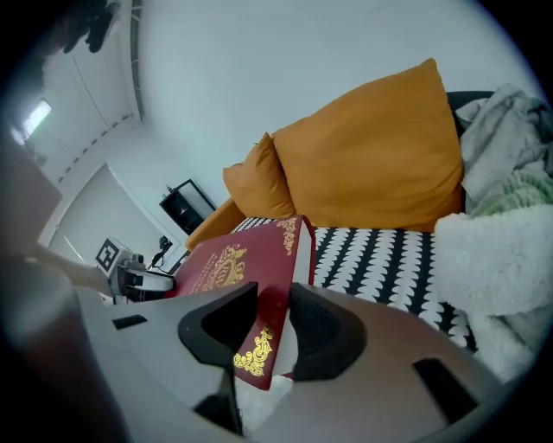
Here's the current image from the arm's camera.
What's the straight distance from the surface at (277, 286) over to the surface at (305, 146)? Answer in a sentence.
That's roughly 35.8 cm.
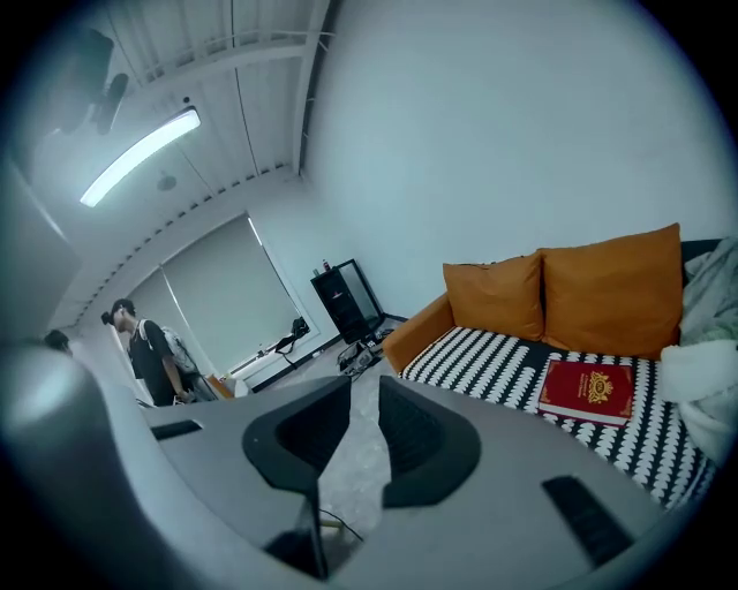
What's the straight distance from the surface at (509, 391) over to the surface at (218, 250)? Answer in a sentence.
That's roughly 342.9 cm.
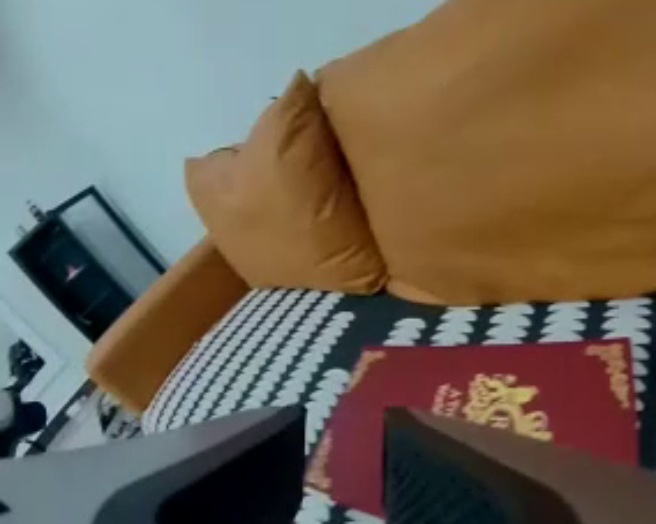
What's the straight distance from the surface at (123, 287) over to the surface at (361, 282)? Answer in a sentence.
That's roughly 202.1 cm.
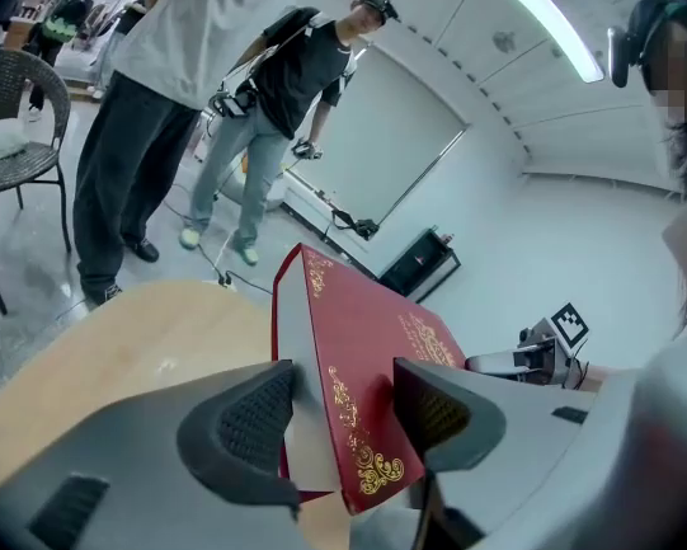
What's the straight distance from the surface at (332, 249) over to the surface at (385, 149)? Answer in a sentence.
That's roughly 151.4 cm.
